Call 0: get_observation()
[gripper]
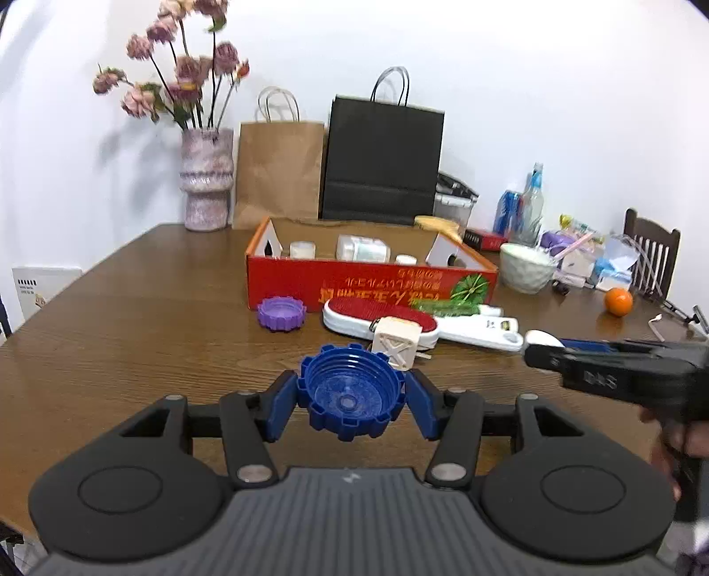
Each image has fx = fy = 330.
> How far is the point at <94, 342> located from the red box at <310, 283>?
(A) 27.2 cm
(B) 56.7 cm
A
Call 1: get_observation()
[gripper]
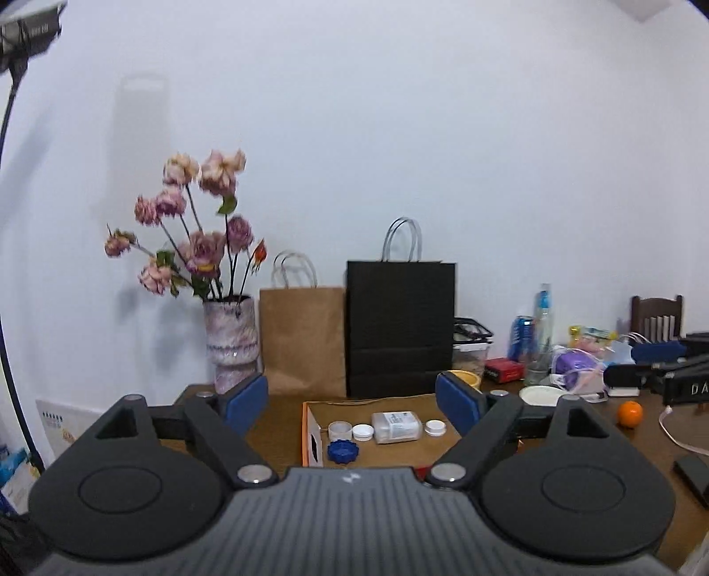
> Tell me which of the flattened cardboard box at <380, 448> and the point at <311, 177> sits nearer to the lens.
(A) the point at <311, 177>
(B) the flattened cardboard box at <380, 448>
B
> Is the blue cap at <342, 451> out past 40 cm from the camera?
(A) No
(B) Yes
B
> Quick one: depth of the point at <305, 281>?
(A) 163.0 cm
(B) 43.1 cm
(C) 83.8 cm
C
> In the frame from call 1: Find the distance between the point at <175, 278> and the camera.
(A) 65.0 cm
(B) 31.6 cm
A
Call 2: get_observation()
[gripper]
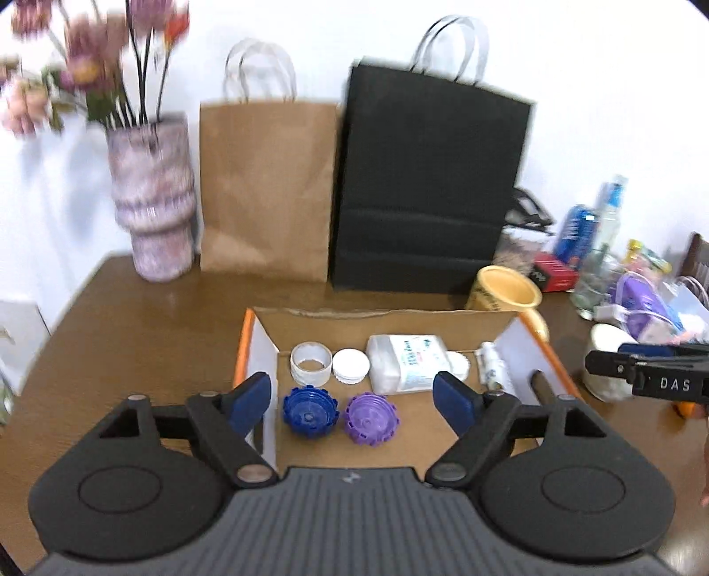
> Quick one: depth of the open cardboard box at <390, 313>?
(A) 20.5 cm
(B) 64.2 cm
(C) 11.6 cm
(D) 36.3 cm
D
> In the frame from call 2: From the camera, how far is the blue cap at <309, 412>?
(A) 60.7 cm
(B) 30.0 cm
B
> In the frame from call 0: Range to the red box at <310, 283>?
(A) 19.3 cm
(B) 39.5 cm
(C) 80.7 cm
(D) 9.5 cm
B
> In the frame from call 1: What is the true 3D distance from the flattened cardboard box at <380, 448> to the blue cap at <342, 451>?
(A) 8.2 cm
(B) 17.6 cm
A
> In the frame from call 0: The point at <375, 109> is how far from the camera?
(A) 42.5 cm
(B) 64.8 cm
B
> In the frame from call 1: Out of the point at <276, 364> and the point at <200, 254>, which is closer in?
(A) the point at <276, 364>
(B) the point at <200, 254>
B
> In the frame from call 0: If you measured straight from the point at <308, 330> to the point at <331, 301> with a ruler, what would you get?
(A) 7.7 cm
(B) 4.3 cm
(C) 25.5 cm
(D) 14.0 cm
B
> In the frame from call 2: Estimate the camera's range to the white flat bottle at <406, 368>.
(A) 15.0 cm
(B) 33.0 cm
B
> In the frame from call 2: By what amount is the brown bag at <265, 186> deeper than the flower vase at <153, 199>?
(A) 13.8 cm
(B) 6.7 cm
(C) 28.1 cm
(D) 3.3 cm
B
